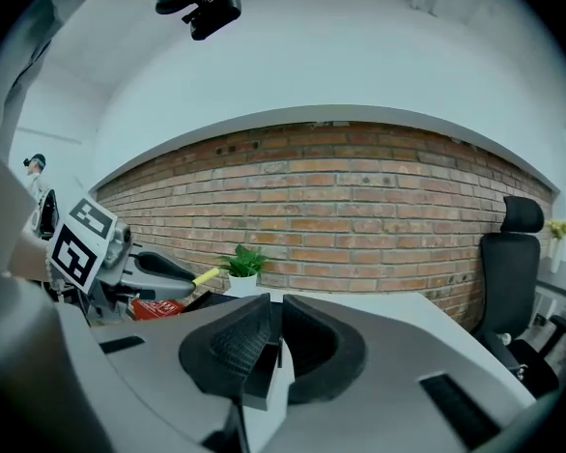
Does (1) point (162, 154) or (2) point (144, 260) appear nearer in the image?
(2) point (144, 260)

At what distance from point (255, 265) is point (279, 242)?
5.37 inches

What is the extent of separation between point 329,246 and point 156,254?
0.533 meters

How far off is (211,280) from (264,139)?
0.737m

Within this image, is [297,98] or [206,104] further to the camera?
[206,104]

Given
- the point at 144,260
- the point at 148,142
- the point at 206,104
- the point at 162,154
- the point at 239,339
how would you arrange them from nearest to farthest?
the point at 239,339 < the point at 144,260 < the point at 206,104 < the point at 148,142 < the point at 162,154

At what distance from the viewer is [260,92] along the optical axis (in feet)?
1.411

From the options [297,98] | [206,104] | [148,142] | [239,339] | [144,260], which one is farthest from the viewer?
[148,142]

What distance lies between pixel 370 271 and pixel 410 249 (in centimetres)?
19.4

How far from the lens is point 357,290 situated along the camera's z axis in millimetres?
540

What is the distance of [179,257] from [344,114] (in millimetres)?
1060

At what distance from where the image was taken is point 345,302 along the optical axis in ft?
1.603

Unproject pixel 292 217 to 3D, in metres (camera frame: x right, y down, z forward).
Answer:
(0.037, -0.035, 0.579)

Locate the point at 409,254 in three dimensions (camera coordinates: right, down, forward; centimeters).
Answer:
(51.8, 12.0, 49.4)

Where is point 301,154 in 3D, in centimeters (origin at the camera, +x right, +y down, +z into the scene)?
(8.0, -29.9, 56.0)

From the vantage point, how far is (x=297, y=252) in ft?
1.908

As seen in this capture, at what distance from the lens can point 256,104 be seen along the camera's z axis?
43.8 centimetres

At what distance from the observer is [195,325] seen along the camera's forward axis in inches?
2.08

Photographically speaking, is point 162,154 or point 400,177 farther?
point 162,154

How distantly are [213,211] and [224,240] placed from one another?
0.505ft

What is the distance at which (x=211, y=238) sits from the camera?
663 millimetres

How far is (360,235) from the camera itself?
1.743ft

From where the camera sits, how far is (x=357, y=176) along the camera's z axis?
52.3 centimetres
